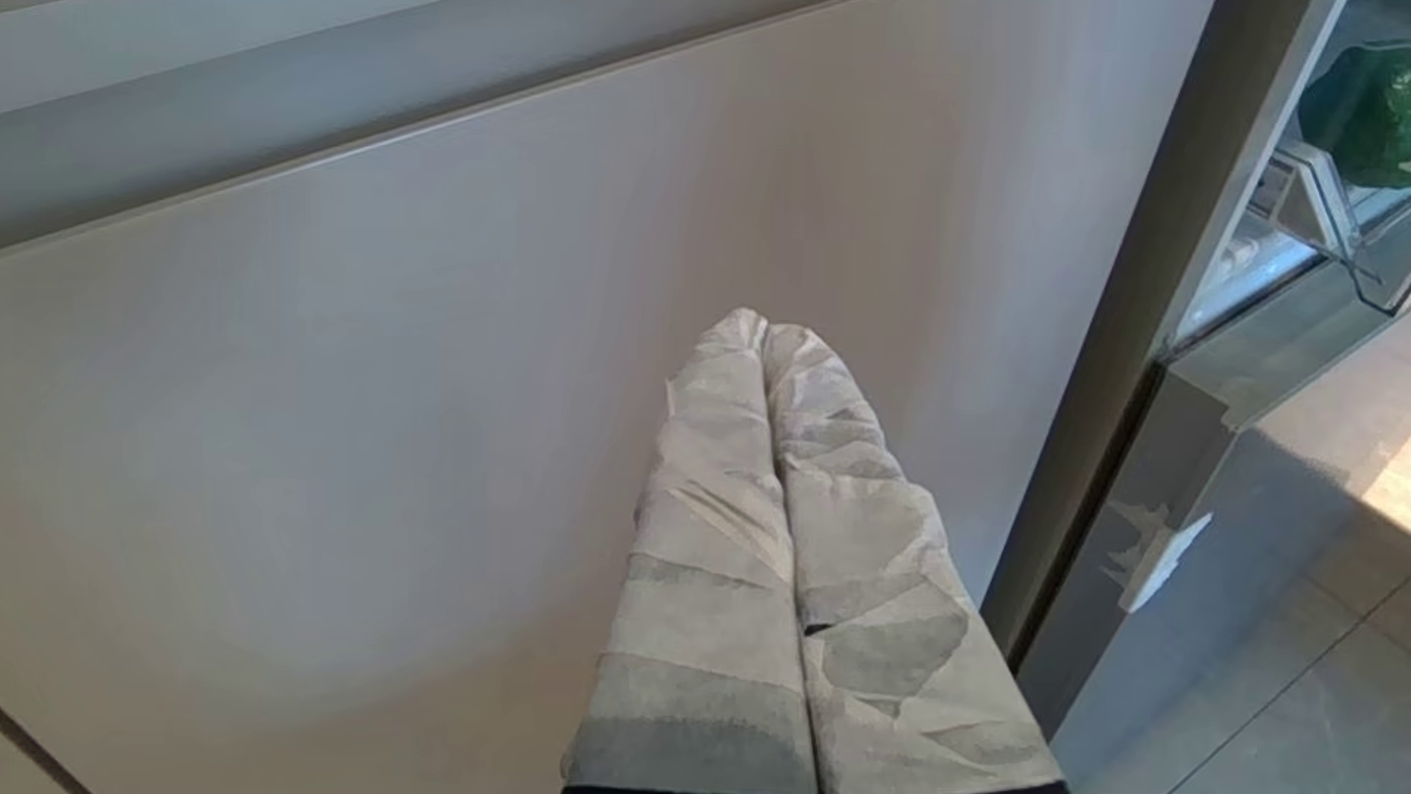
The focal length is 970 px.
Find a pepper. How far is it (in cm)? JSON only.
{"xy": [1371, 114], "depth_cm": 59.1}
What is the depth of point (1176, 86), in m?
0.466
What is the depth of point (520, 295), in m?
0.293
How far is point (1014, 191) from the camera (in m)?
0.428
